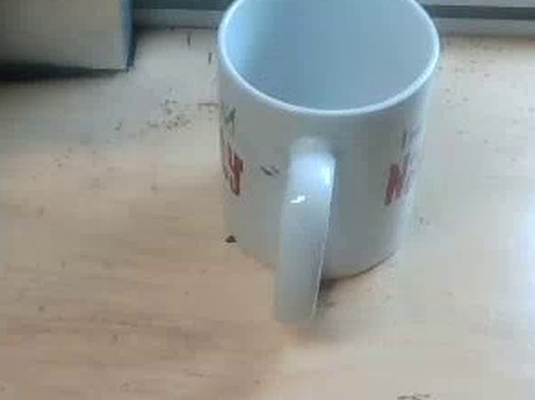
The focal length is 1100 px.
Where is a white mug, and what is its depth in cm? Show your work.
Pixel: (327, 129)
Endpoints: (220, 148), (418, 148)
Size in the image = 418 - 220 = 198 px
Physical size ≈ 7.5 cm
Depth = focal length × physical size / size in the image = 1100 × 7.5 / 198 = 41.7 cm
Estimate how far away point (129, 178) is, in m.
0.493
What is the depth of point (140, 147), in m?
0.505
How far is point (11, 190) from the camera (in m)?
0.488
